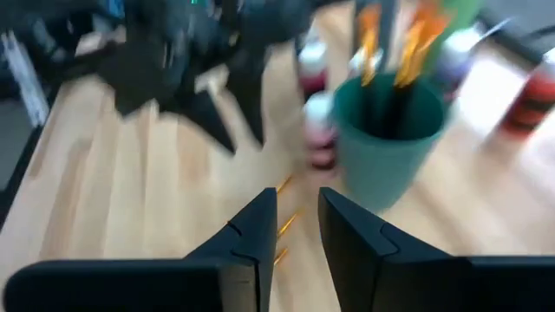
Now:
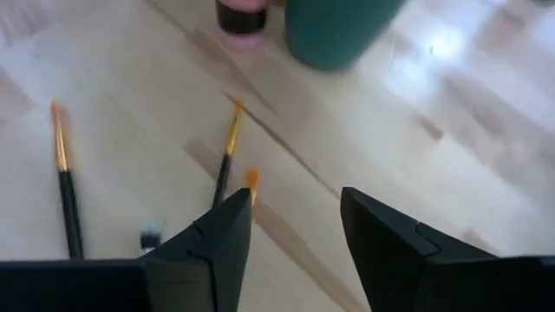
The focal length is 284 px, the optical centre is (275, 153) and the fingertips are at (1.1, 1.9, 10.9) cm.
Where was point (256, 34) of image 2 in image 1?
[325, 171]
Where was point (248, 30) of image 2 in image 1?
[320, 168]
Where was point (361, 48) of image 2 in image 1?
[394, 196]
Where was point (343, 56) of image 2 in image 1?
[383, 200]
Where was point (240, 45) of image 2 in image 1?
[314, 177]
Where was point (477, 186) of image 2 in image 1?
out of view
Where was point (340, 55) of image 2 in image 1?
[381, 199]
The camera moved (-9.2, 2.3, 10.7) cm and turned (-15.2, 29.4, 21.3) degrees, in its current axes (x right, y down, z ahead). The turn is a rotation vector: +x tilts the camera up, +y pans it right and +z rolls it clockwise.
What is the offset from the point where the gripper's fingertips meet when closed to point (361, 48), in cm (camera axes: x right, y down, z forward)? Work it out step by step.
Same point in image 1: (394, 196)
Lens distortion: small
Corrected for the turn = (394, 196) rotated by (15.2, -29.4, -21.3) degrees = (238, 103)
Shift in x = 238 - 361 = -123 px
Pixels from centre = 238 - 275 = -37 px
Depth = (focal length * move right - pixels from centre * move ahead) / shift = (284 * (-9.2) - (-37) * 10.7) / (-123) = (-2612.8 - (-395.9)) / (-123) = -2216.9 / (-123) = 18.0 cm
Right of the camera = (x - centre x) * depth / focal length = (361 - 275) * 18.0 / 284 = 5.5 cm
Down from the camera = (y - centre y) * depth / focal length = (48 - 153) * 18.0 / 284 = -6.7 cm
From the fingertips = (right, down, depth) - fingertips = (5.5, -6.7, 18.0) - (1.1, 1.9, 10.9) = (4.4, -8.6, 7.1) cm
Would closing now pinch that exact spot? no
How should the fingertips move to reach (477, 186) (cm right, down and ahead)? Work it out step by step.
Same point in image 1: out of view, so can't triangulate
Depth by eye ~ 17.8 cm
Right of the camera = (x - centre x) * depth / focal length = (477 - 275) * 17.8 / 284 = 12.7 cm
Down from the camera = (y - centre y) * depth / focal length = (186 - 153) * 17.8 / 284 = 2.1 cm
From the fingertips = (right, down, depth) - fingertips = (12.7, 2.1, 17.8) - (1.1, 1.9, 10.9) = (11.6, 0.2, 6.9) cm
Would closing now pinch that exact spot? no
